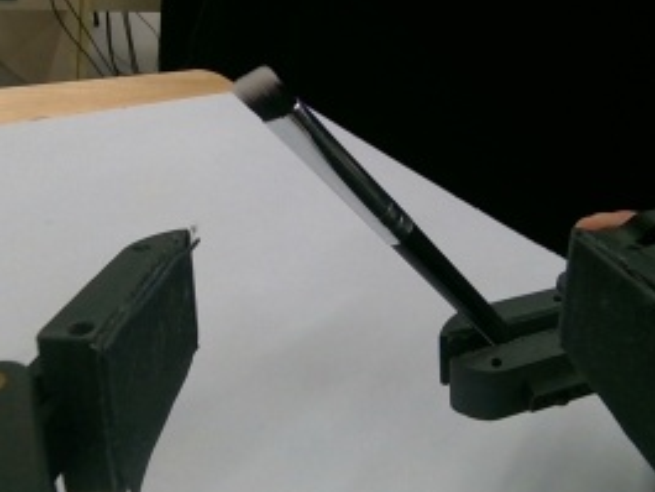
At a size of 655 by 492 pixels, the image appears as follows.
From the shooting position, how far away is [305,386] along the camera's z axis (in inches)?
11.13

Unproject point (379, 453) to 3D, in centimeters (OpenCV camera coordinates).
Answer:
(2.5, 10.1, 26.3)

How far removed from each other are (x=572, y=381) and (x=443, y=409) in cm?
15.8

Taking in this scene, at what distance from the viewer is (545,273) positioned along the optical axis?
0.451 meters

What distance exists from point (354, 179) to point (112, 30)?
1.822 metres

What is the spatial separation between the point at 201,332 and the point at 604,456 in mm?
235

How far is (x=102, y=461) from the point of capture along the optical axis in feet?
0.226

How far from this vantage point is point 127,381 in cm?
7.2

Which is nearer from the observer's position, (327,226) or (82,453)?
(82,453)

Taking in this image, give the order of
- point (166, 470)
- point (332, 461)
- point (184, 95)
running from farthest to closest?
1. point (184, 95)
2. point (332, 461)
3. point (166, 470)

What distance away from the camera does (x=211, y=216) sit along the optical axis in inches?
14.90

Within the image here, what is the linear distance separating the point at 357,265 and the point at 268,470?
0.565 ft

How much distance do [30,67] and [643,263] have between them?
1942 millimetres

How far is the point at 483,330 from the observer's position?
0.145 metres

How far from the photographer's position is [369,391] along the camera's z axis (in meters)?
0.292

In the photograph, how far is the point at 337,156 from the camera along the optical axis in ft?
0.342

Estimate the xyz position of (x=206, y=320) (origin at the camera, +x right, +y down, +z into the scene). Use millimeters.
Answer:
(-67, 41, 298)

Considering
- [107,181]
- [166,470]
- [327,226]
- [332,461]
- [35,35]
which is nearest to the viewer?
[166,470]

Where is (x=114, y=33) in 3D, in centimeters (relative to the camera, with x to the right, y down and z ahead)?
(-67.5, -67.5, 167.6)

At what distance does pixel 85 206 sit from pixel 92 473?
1.012ft

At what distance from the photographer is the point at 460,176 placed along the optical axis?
1.297m

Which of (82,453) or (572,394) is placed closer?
(82,453)

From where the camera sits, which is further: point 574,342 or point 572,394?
point 572,394
